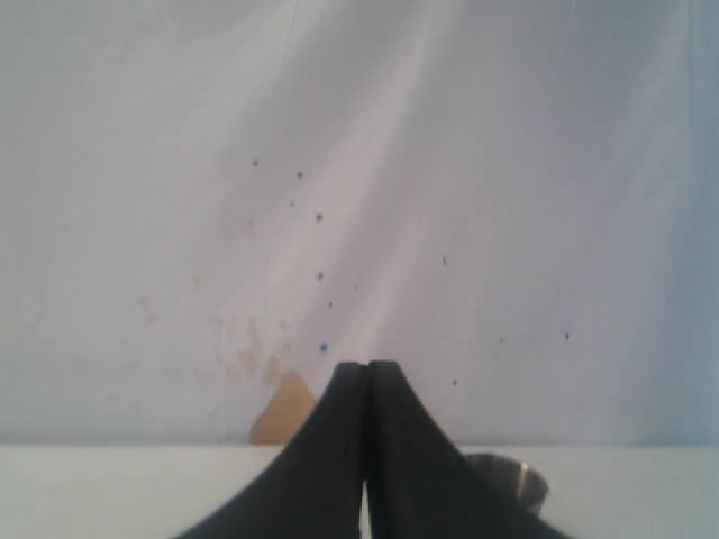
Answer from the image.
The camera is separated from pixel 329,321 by 70.6 cm.
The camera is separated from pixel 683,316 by 74.8 cm.
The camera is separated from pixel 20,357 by 66.4 cm.
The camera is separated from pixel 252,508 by 6.5 cm.
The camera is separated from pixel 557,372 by 75.1 cm.
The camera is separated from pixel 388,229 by 69.0 cm.
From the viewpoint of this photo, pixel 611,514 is 62.8 cm away.
